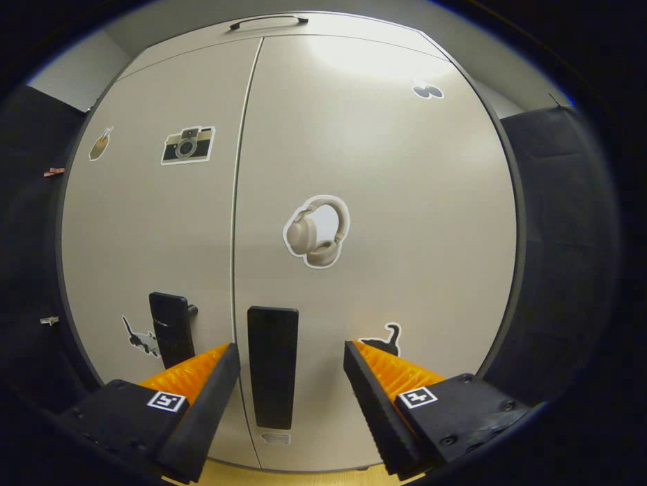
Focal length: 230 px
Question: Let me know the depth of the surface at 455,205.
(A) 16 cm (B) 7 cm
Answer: (A) 16 cm

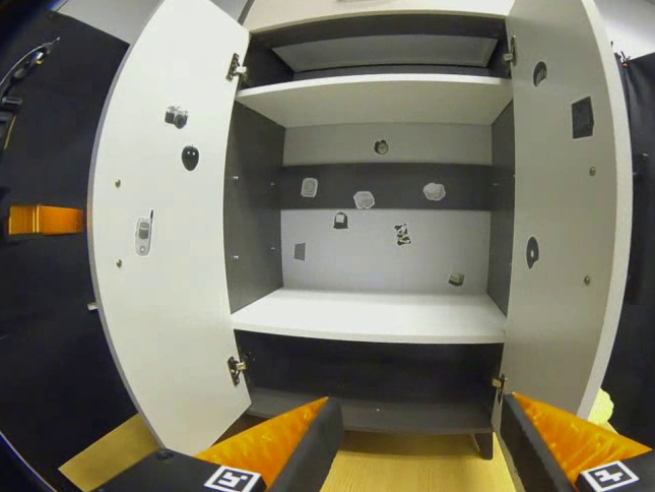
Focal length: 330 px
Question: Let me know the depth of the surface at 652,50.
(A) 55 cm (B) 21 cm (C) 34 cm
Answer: (A) 55 cm

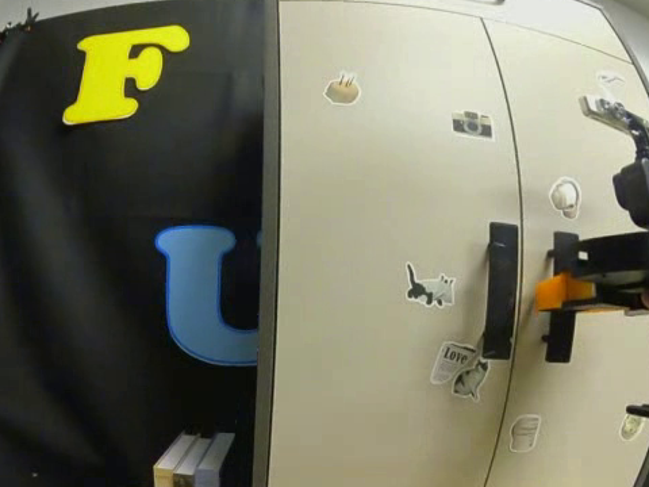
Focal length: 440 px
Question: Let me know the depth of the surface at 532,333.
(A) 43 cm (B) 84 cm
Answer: (A) 43 cm

